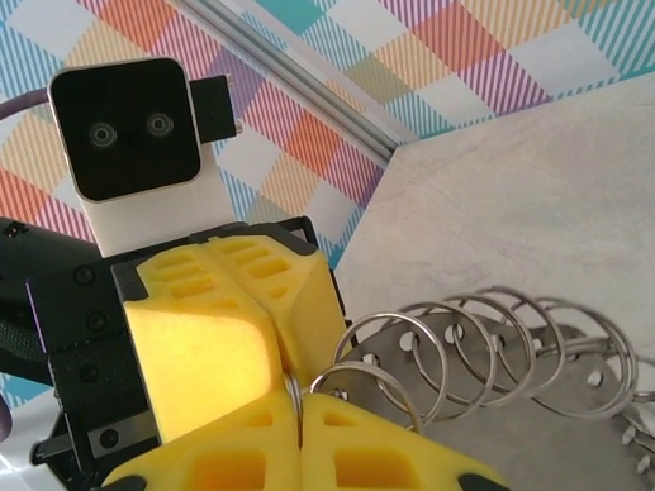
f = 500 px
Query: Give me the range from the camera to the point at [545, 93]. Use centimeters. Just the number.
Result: 62.9
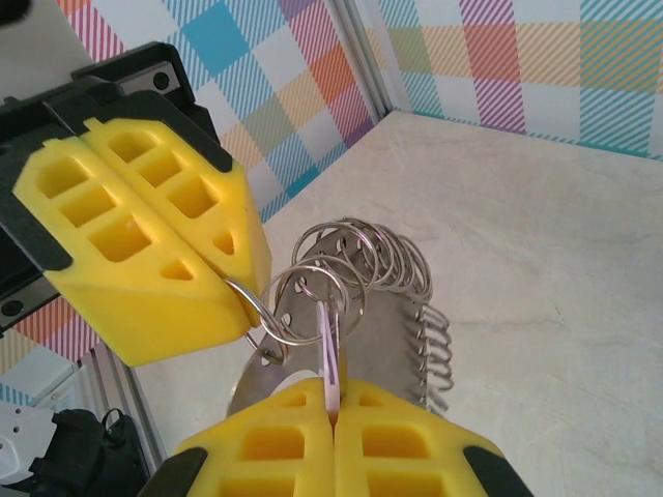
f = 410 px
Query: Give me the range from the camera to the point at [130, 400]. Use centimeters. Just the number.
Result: 62.2
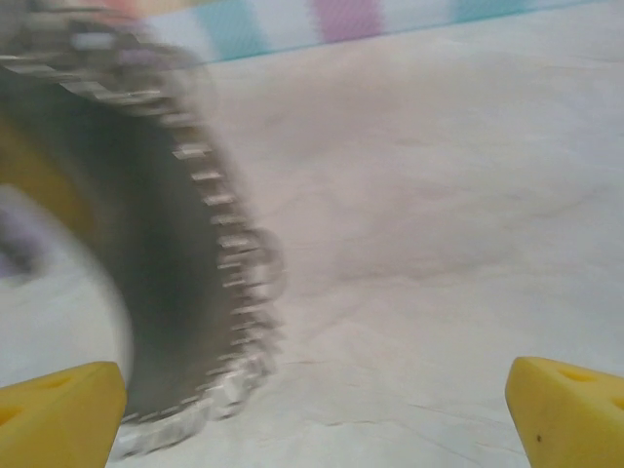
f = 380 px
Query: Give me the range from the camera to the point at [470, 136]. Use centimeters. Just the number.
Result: 38.8
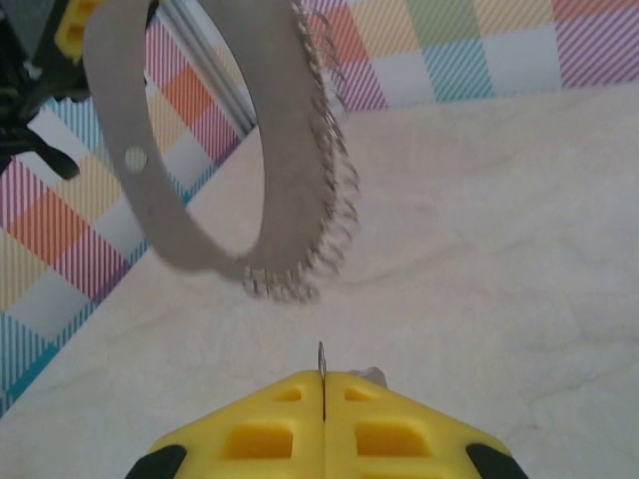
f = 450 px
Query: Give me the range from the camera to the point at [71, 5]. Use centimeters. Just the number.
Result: 15.9
